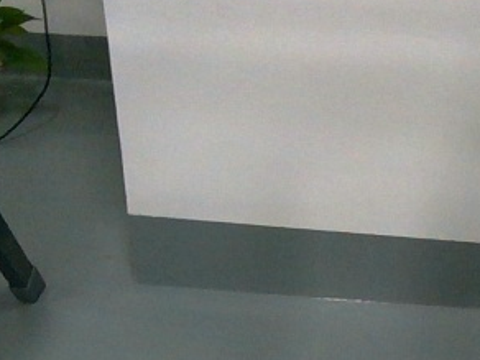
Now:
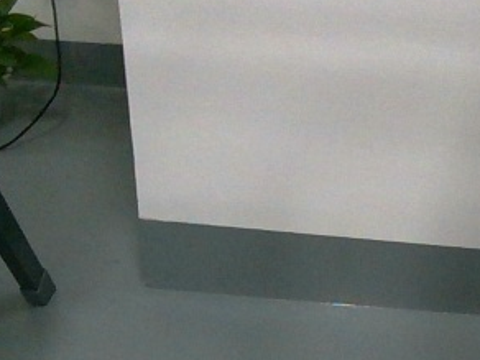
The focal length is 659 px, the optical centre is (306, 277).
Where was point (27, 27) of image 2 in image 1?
[16, 20]
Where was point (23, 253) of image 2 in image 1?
[11, 251]
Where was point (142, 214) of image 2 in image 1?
[131, 210]
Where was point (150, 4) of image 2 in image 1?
out of view
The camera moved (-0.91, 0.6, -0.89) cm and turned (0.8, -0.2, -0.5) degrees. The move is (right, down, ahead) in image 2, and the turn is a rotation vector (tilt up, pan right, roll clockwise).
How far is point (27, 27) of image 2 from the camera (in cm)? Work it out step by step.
Match in image 1: (16, 20)
Lens distortion: small
With the camera's turn undone = (16, 20) rotated by (-0.8, 0.2, 0.5) degrees = (22, 28)
Disparity in x = 22 - 27 = -5 px, too small to triangulate
Estimated depth ≈ 142.7 cm
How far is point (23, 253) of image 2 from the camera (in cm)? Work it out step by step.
Match in image 1: (11, 251)
Lens distortion: small
With the camera's turn undone = (11, 251) rotated by (-0.8, 0.2, 0.5) degrees = (14, 258)
Disparity in x = 14 - 23 = -9 px, too small to triangulate
Estimated depth ≈ 89.3 cm
